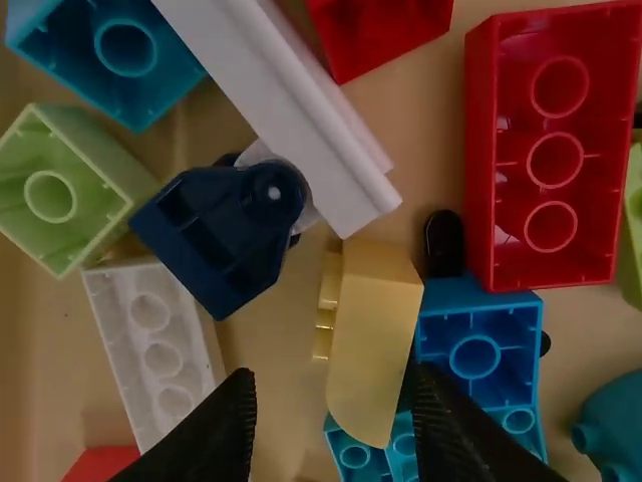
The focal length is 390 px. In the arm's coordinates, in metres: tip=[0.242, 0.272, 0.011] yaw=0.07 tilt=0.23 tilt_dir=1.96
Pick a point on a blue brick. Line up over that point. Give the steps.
Blue brick: pixel (476, 352)
Spot straight below the gripper: (334, 364)
Gap right in the picture: about 0.040 m
Gap up in the picture: about -0.001 m
Picture right, in the arm's axes = (cos(yaw), sin(yaw)) = (cos(0.07), sin(0.07)) = (0.998, 0.070)
Picture up, in the arm's axes = (-sin(yaw), cos(yaw)) = (-0.070, 0.998)
Move = gap right * picture right + gap up * picture up = 0.040 * (0.998, 0.070) + (-0.001) * (-0.070, 0.998) = (0.040, 0.002) m
Goal = tip + move = (0.242, 0.272) + (0.040, 0.002) = (0.282, 0.274) m
Length of the move = sqrt(0.040^2 + 0.002^2) = 0.040 m
Lined up to begin with (within 0.02 m)? 0.040 >= 0.02, so no
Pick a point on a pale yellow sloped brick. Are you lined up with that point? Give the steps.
Pale yellow sloped brick: pixel (377, 325)
Spot straight below the gripper: (334, 364)
Gap right in the picture: about 0.011 m
Gap up in the picture: about 0.011 m
Picture right, in the arm's axes = (cos(yaw), sin(yaw)) = (cos(0.07), sin(0.07)) = (0.998, 0.070)
Picture up, in the arm's axes = (-sin(yaw), cos(yaw)) = (-0.070, 0.998)
Move = gap right * picture right + gap up * picture up = 0.011 * (0.998, 0.070) + 0.011 * (-0.070, 0.998) = (0.010, 0.012) m
Goal = tip + move = (0.242, 0.272) + (0.010, 0.012) = (0.252, 0.284) m
Length of the move = sqrt(0.010^2 + 0.012^2) = 0.016 m
Lined up (within 0.02 m)? 0.016 < 0.02, so yes
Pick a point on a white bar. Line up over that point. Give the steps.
White bar: pixel (291, 111)
Spot straight below the gripper: (334, 364)
Gap right in the picture: about -0.008 m
Gap up in the picture: about 0.063 m
Picture right, in the arm's axes = (cos(yaw), sin(yaw)) = (cos(0.07), sin(0.07)) = (0.998, 0.070)
Picture up, in the arm's axes = (-sin(yaw), cos(yaw)) = (-0.070, 0.998)
Move = gap right * picture right + gap up * picture up = -0.008 * (0.998, 0.070) + 0.063 * (-0.070, 0.998) = (-0.012, 0.062) m
Goal = tip + move = (0.242, 0.272) + (-0.012, 0.062) = (0.230, 0.334) m
Length of the move = sqrt((-0.012)^2 + 0.062^2) = 0.063 m
Lined up to begin with (within 0.02 m)? 0.063 >= 0.02, so no
